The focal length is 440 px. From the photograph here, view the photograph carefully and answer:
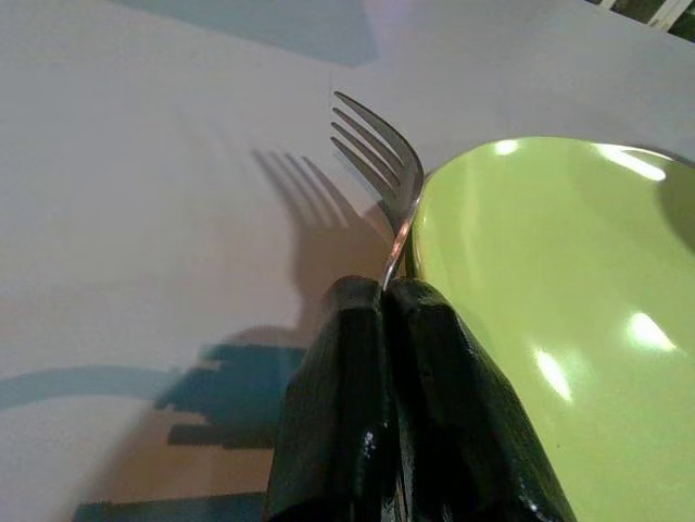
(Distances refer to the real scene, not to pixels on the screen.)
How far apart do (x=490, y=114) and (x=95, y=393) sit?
20.0 centimetres

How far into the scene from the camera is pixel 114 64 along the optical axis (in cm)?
15.0

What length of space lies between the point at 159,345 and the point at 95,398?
0.015m

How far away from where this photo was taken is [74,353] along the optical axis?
0.288 ft

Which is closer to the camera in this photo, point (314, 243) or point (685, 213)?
point (314, 243)

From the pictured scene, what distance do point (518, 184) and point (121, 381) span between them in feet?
0.491

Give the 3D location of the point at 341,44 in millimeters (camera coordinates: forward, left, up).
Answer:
(217, 2, 105)

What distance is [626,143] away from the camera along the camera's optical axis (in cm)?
24.7

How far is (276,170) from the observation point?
14.1cm

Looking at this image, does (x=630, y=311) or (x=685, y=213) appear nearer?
(x=630, y=311)

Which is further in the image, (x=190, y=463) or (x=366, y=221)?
(x=366, y=221)

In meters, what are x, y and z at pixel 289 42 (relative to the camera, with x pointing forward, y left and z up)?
(0.200, 0.026, 0.097)

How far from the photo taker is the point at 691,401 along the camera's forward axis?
13.3 centimetres

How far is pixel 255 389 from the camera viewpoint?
0.311 feet

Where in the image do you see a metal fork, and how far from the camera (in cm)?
(381,178), 15.4 cm

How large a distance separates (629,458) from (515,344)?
1.55 inches

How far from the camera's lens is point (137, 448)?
8.2 centimetres

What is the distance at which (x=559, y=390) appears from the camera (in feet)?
0.421
